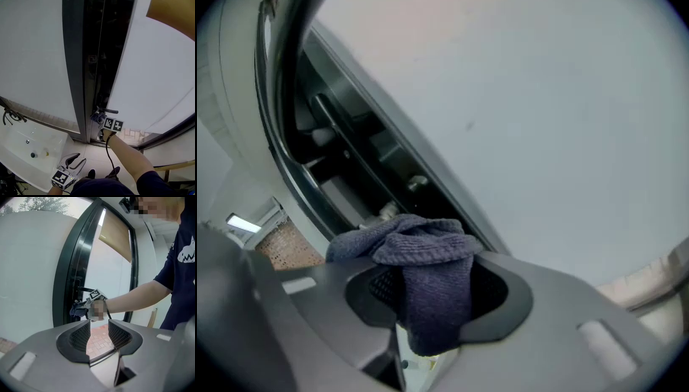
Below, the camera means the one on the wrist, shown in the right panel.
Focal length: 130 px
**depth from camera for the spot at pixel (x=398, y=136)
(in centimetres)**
8 cm.

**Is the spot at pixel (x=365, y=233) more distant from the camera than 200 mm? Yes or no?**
No.

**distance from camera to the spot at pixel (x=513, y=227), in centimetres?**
10 cm.

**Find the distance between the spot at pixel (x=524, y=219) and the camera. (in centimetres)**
9 cm.

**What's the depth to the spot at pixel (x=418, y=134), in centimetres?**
8 cm.

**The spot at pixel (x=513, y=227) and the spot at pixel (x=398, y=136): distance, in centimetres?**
12 cm.

